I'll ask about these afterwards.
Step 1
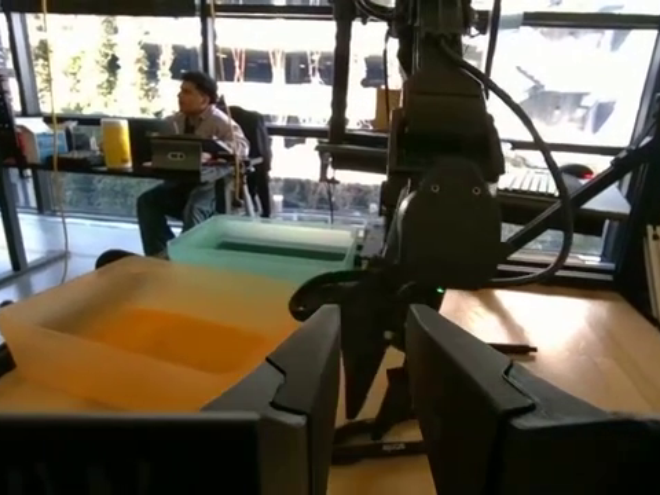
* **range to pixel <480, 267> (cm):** 26
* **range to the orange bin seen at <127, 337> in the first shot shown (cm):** 51
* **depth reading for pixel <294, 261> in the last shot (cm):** 60
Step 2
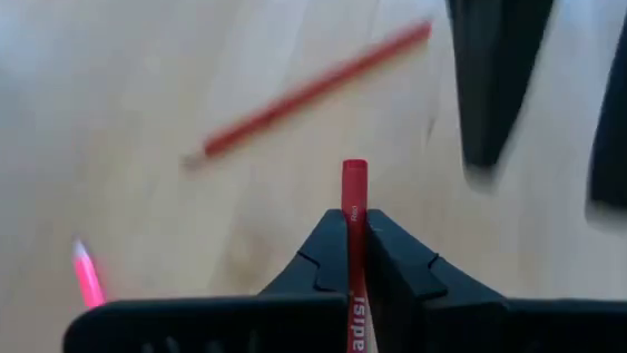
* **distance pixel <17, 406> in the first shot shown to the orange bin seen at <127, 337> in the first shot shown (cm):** 13
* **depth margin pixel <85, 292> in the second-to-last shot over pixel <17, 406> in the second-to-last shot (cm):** 12
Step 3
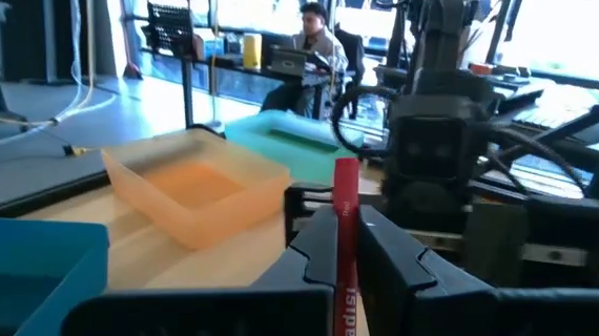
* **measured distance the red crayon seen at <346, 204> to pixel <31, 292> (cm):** 41
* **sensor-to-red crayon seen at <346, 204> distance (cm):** 10
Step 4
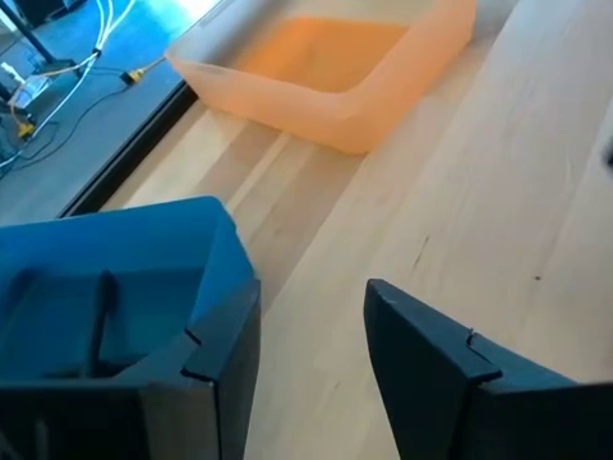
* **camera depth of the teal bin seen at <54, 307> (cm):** 34
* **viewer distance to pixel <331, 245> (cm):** 30
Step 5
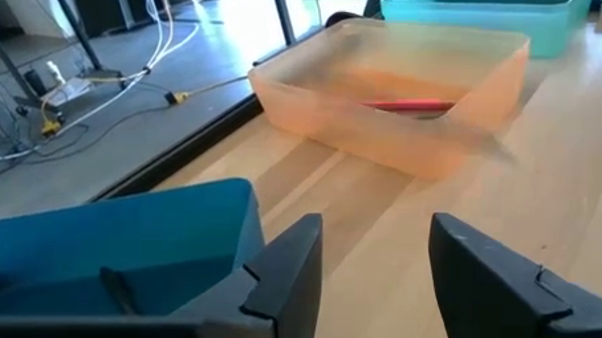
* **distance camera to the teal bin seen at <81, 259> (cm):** 37
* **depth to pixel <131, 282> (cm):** 36
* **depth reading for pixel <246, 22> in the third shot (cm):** 377
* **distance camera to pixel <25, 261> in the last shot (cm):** 37
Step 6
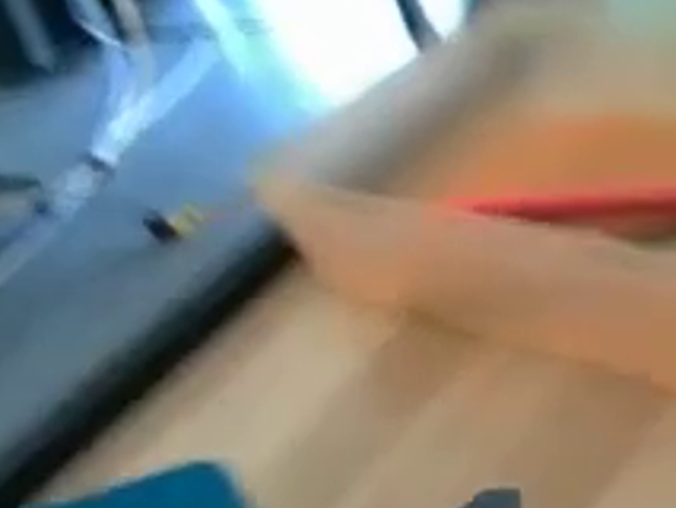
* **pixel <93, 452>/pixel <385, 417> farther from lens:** pixel <93, 452>
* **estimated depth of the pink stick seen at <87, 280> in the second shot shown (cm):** 18
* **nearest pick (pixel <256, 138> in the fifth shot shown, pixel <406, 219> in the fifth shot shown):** pixel <406, 219> in the fifth shot shown
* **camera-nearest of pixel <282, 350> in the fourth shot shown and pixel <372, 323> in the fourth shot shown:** pixel <372, 323> in the fourth shot shown
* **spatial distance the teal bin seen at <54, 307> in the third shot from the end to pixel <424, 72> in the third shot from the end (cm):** 37
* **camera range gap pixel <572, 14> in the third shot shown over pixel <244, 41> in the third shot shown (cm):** 44
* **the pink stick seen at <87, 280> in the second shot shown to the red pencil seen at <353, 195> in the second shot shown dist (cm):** 15
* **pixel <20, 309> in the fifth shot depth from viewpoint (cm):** 36
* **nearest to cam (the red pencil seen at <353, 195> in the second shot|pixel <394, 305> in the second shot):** pixel <394, 305> in the second shot
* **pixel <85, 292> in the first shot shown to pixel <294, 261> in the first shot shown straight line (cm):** 25
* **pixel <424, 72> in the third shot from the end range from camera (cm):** 34
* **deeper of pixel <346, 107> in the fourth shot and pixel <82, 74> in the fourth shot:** pixel <82, 74> in the fourth shot
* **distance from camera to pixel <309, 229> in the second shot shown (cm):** 18
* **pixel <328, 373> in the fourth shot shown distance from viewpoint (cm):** 24
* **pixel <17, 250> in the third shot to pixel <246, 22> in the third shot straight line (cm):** 381
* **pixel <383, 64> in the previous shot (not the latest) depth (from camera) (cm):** 58
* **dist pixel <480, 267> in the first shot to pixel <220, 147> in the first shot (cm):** 208
